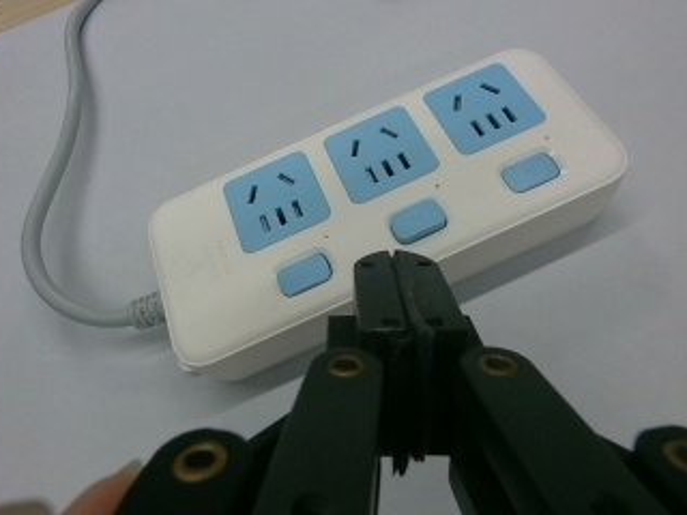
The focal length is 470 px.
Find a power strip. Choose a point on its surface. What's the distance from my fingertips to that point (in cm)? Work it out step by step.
Where the fingertips would meet: pixel (394, 288), depth ≈ 11.4 cm
Power strip: pixel (387, 202), depth ≈ 16.2 cm
Forward = object depth - fingertip depth = 16.2 - 11.4 = 4.8 cm
Right of the fingertips ≈ 0.2 cm
Down from the fingertips ≈ -2.7 cm
Straight-line distance = √(forward² + right² + down²) = √(4.8² + 0.2² + (-2.7)²) = 5.5 cm
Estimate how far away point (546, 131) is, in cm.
16.4
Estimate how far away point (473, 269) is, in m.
0.167
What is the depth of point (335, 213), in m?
0.165
